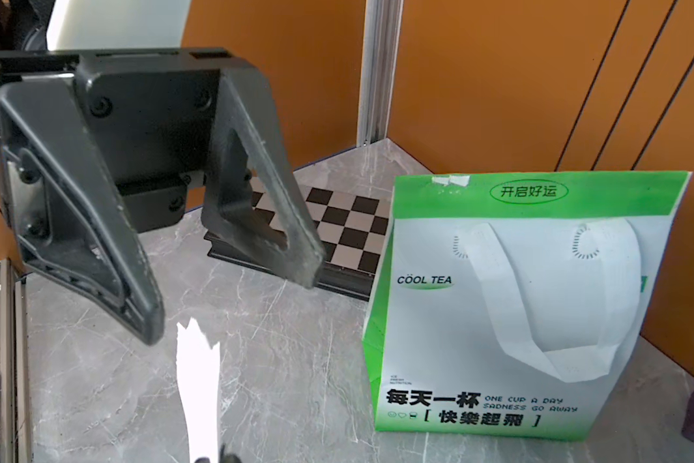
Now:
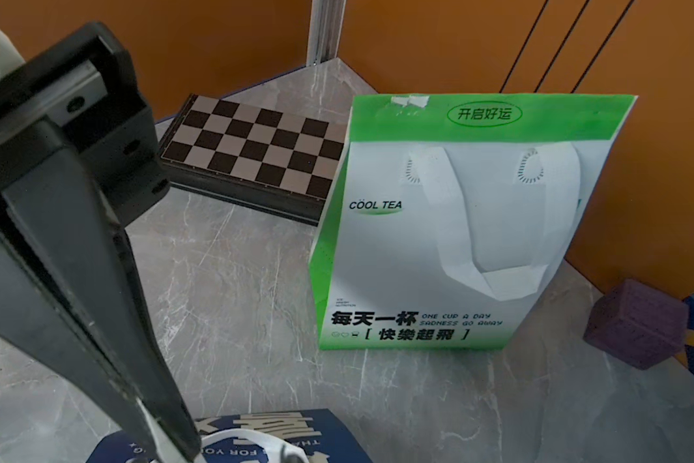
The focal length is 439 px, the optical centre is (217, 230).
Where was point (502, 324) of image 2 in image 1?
[578, 411]
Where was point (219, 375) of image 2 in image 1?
[271, 453]
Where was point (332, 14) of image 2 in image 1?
[379, 98]
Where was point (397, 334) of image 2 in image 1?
[459, 417]
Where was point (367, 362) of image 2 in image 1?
[428, 448]
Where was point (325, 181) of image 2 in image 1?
[375, 256]
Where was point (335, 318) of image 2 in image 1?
[390, 396]
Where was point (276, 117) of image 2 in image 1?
[327, 195]
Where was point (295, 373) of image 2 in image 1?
[350, 454]
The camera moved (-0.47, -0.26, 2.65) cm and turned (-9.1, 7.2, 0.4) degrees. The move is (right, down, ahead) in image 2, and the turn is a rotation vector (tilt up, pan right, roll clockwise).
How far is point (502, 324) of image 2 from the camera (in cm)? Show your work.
In image 1: (578, 411)
Lens distortion: small, but non-square pixels can throw off triangulation
Depth by eye ≈ 44.3 cm
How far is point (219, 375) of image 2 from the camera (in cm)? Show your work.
In image 1: (271, 453)
Lens distortion: small, but non-square pixels can throw off triangulation
Depth by eye ≈ 48.6 cm
